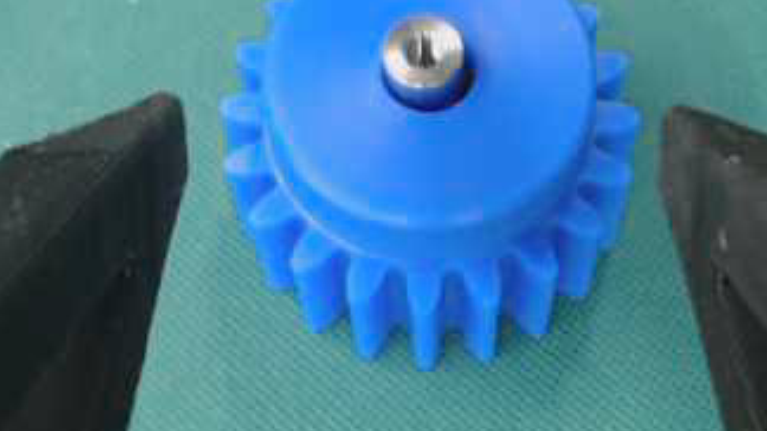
A gripper closing on the shaft needs an opening of about 1.3 cm.
The vector from the shaft at (x=424, y=55) to the gear at (x=424, y=176) has a length of 1.8 cm.
From where the picture was taken, the shaft is about 22.2 cm away.
